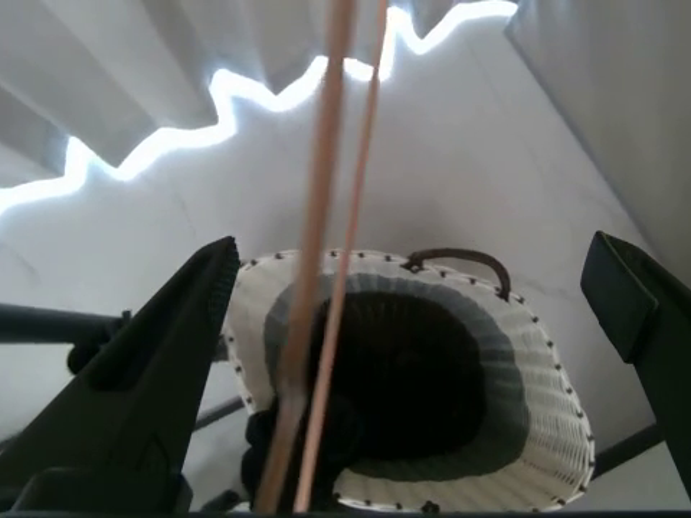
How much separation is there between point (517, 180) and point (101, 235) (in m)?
0.97

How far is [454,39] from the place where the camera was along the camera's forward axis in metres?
1.14

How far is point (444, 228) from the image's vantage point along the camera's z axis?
1.08 meters

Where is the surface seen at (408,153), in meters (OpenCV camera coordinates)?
(0.149, -0.252, 1.111)

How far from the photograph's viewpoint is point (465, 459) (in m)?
0.73

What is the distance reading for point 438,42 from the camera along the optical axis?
1138 mm

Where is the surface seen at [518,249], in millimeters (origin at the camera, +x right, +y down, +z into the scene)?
(402, -22, 1065)

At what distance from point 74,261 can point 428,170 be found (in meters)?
0.83

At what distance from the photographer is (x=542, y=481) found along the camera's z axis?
1.971 ft

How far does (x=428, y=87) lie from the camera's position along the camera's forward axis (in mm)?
1134

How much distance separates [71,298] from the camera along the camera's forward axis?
3.522 ft

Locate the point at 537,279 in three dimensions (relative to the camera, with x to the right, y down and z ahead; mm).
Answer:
(444, 48, 1058)

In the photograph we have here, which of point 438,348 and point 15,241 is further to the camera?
point 15,241

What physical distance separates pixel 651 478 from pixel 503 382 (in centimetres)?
44.7

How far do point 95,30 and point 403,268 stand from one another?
1.929ft

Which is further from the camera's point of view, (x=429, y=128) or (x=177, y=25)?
(x=429, y=128)

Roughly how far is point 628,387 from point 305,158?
91.8 centimetres

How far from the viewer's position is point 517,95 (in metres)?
1.12

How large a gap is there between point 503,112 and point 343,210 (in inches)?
18.06

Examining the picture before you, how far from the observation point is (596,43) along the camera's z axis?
37.72 inches
